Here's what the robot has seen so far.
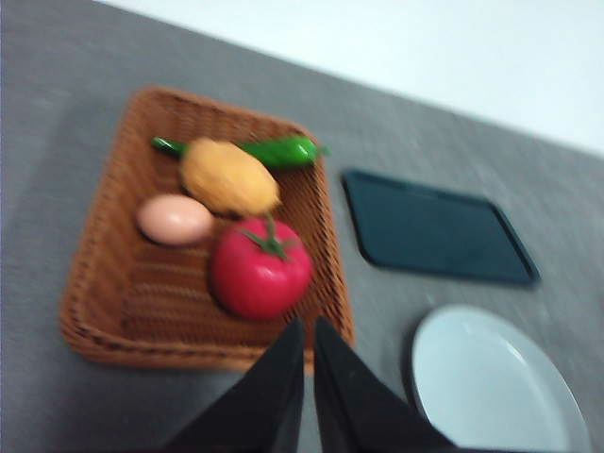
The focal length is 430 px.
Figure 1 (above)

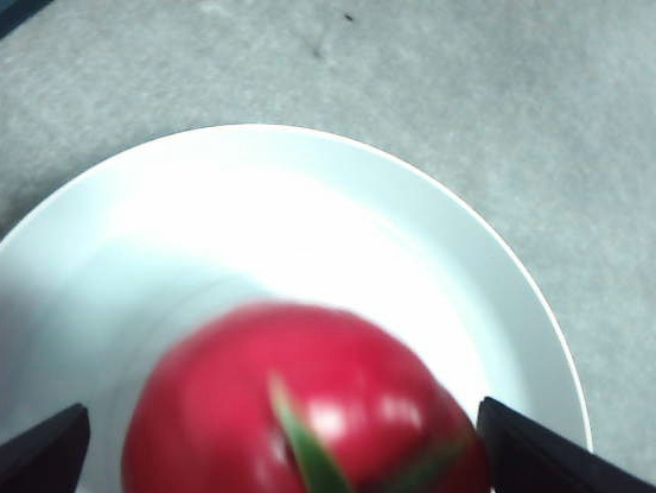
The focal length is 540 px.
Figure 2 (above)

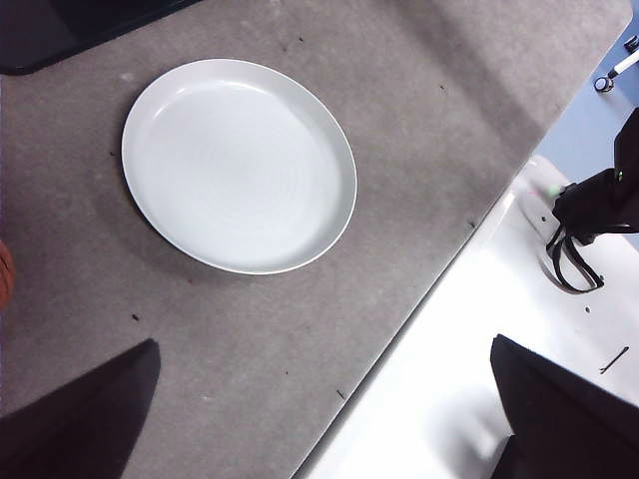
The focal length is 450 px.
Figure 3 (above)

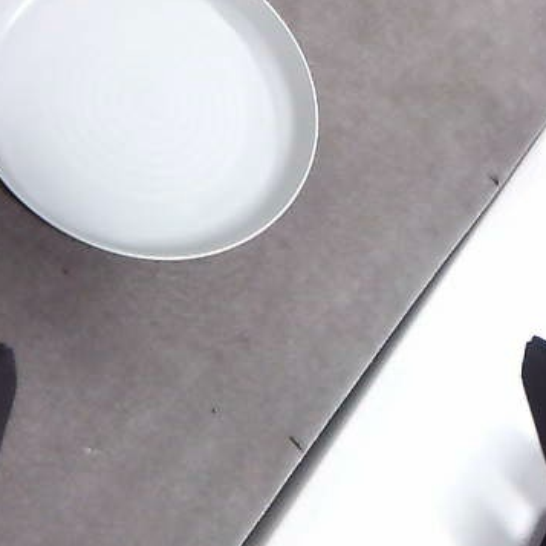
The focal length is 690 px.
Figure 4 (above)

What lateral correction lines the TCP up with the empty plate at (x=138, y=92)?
Left 7.3 cm
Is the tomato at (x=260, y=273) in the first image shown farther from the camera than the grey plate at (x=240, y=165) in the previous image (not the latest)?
No
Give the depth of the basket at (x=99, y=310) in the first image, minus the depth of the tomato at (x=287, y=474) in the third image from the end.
19.4 cm
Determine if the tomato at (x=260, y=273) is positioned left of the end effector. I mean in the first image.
Yes
